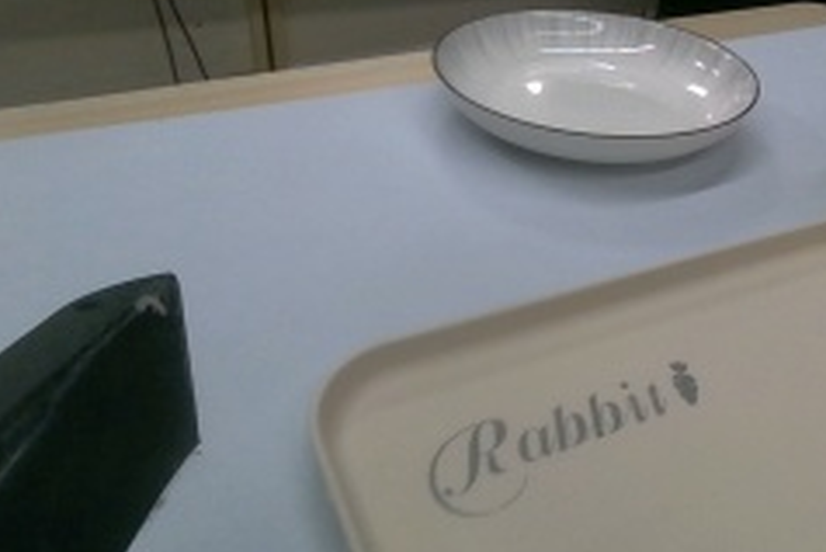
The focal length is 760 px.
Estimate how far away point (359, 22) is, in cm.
159.8
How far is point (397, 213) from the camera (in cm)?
35.0
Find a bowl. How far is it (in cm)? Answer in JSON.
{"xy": [595, 85], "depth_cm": 45.9}
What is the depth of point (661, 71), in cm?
46.4
